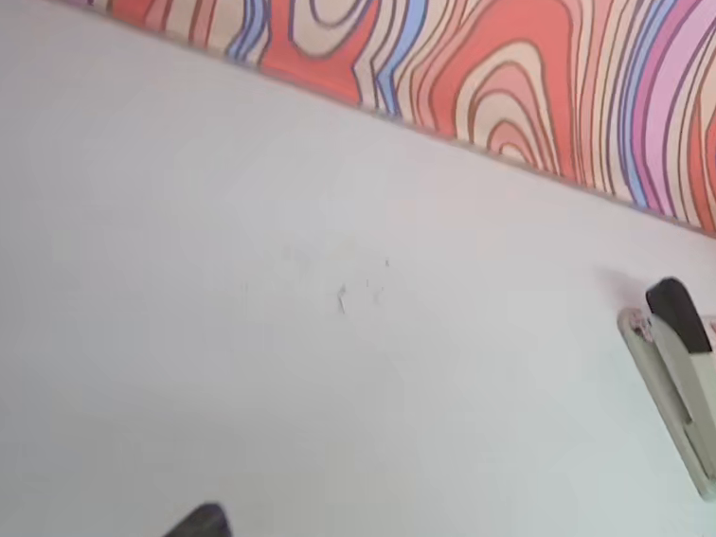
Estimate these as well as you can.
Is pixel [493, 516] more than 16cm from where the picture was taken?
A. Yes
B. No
A
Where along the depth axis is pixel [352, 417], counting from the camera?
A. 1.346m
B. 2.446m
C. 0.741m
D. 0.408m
D
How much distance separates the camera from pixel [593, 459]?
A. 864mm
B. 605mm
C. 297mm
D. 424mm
D
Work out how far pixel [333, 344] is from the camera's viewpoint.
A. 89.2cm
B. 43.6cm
B
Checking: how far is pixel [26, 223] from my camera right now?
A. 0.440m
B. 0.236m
A
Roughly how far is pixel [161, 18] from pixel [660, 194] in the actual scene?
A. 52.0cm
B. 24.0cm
A
